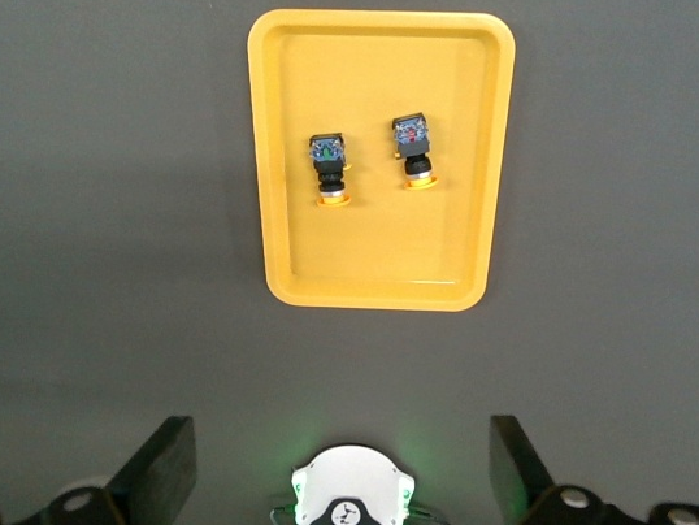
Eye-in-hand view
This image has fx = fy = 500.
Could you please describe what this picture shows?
A yellow tray holding two small parts with black bodies and yellow-orange ends sits on a plain grey surface, with the dark jaws of a gripper and a white rounded housing with green lights at the bottom edge.
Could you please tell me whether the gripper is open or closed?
The gripper is open.
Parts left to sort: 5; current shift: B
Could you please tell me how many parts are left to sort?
5 parts
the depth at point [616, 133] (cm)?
Approximately 53.7 centimeters.
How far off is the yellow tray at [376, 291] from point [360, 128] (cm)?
Approximately 20.1 centimeters.
